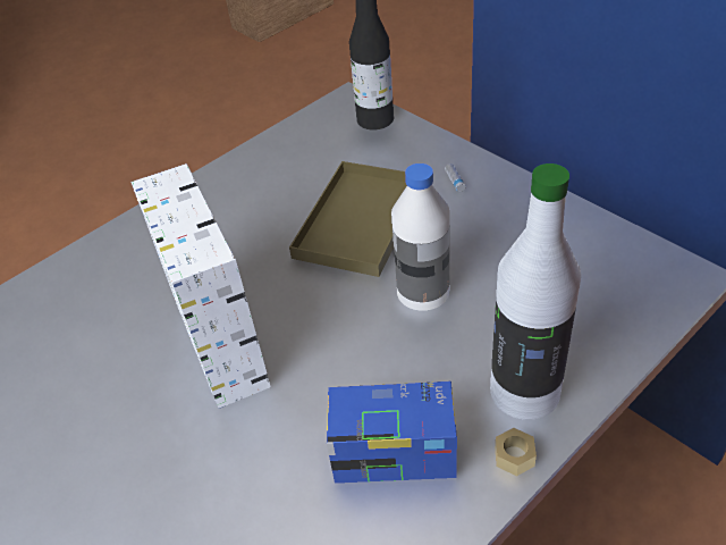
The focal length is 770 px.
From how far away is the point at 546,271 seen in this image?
67.9 centimetres

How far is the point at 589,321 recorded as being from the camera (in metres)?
0.910

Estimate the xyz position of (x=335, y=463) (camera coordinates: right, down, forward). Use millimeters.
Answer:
(-27, 189, 760)

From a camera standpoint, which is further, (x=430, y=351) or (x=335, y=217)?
(x=335, y=217)

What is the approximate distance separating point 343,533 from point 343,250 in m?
0.395

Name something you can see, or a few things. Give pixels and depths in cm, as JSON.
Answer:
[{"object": "bottle", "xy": [421, 242], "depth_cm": 86.1}, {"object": "box", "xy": [203, 283], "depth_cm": 73.5}, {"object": "nut", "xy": [511, 461], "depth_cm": 76.6}]

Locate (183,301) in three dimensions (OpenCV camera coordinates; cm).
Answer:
(-17.3, 2.8, 73.9)

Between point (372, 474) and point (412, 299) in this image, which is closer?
point (372, 474)

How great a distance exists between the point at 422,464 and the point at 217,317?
252 mm

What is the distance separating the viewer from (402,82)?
9.492 feet

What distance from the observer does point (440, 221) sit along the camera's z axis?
2.800 ft

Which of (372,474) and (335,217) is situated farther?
(335,217)

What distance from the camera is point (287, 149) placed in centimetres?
119.9

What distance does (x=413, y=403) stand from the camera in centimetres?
75.7

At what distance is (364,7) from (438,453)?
0.650 metres

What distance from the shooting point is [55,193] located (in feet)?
8.465

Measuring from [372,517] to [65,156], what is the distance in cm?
233.3

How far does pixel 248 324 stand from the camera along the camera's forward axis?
798 millimetres
